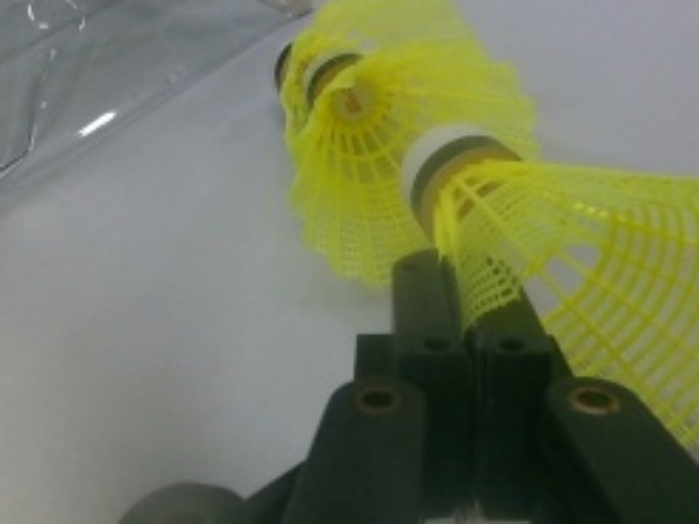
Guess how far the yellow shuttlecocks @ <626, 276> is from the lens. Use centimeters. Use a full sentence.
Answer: The yellow shuttlecocks @ <626, 276> sits 12.5 cm from the camera.
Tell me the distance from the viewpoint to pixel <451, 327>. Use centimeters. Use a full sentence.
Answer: Relative to the camera, pixel <451, 327> sits at a depth of 8.4 cm.
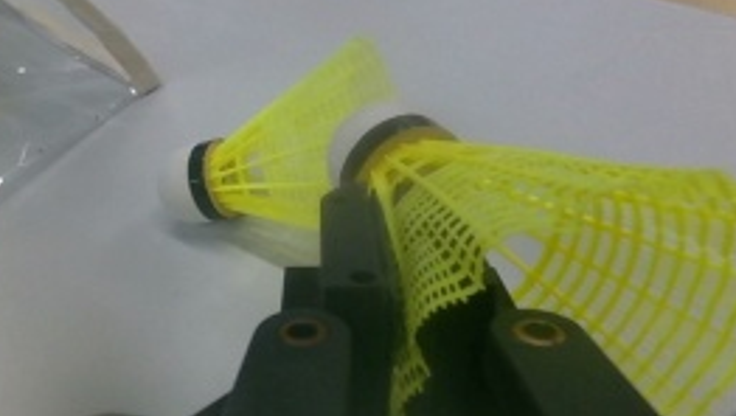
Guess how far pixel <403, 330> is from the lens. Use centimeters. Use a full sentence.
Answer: Pixel <403, 330> sits 8.1 cm from the camera.
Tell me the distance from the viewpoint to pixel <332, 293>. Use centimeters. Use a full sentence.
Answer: Relative to the camera, pixel <332, 293> sits at a depth of 7.6 cm.
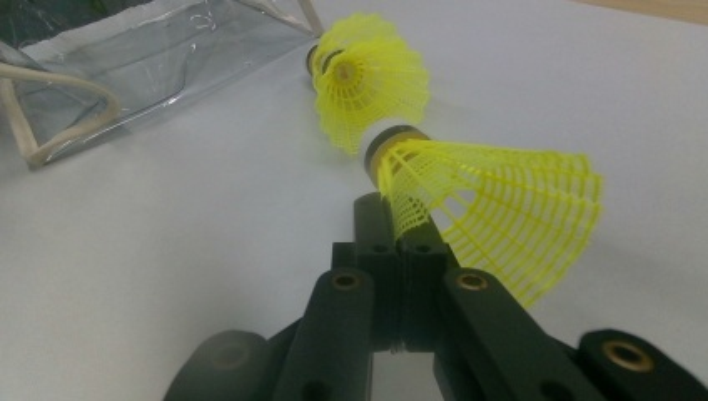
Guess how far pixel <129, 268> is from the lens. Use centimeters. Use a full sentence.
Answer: Pixel <129, 268> sits 18.1 cm from the camera.
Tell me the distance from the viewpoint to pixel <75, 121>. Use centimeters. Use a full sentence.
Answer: Relative to the camera, pixel <75, 121> sits at a depth of 26.9 cm.
